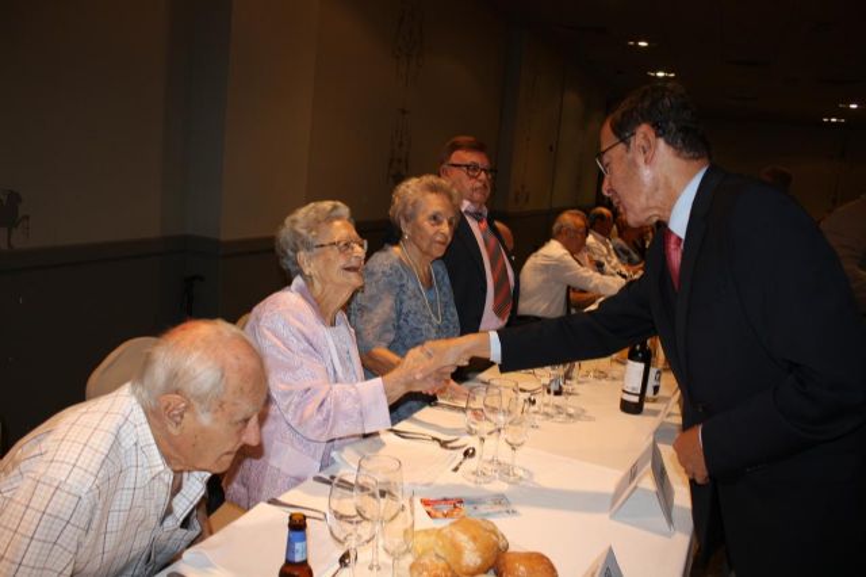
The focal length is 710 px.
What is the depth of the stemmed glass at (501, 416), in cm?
199.4
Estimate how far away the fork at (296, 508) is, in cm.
170.7
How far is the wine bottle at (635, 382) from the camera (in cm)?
272.7
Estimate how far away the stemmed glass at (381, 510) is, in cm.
140.9
